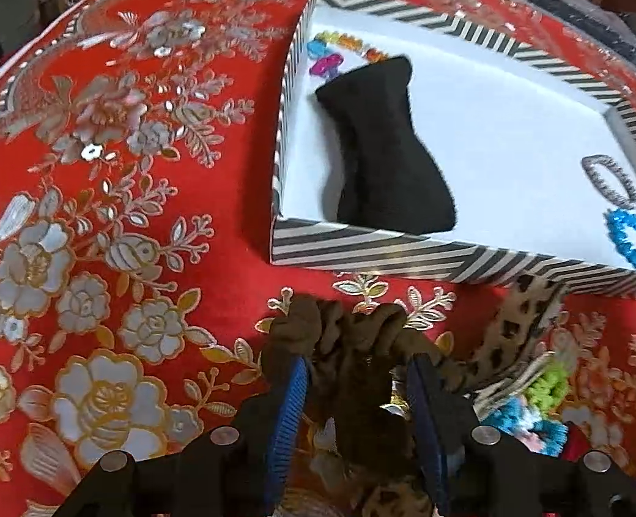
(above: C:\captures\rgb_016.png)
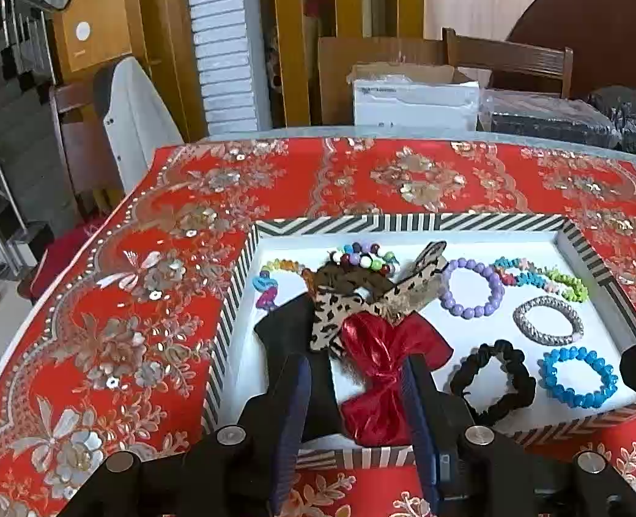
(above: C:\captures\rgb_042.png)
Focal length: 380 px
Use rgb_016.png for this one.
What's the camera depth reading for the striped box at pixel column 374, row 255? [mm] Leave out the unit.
149

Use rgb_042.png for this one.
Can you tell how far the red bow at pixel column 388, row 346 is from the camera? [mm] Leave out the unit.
250

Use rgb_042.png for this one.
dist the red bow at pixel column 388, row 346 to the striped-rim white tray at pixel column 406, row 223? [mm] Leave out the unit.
147

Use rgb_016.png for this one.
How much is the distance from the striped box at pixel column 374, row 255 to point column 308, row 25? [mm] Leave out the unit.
188

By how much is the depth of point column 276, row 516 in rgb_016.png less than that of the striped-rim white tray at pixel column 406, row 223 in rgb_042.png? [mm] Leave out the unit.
242

